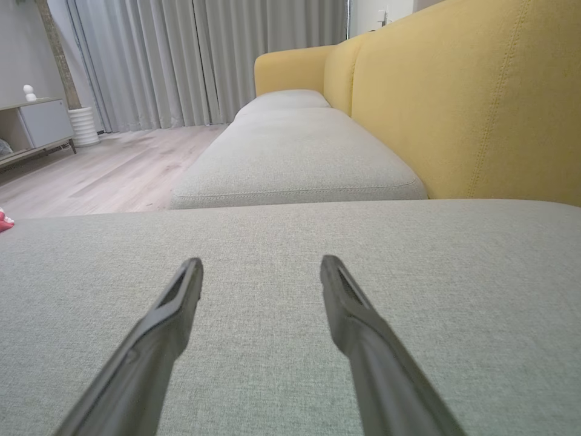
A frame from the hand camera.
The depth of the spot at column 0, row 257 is 32.4 cm.
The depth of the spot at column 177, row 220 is 40.6 cm.
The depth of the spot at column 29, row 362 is 18.8 cm.
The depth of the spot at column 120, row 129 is 372.0 cm.
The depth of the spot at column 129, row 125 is 369.7 cm.
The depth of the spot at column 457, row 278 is 26.8 cm.
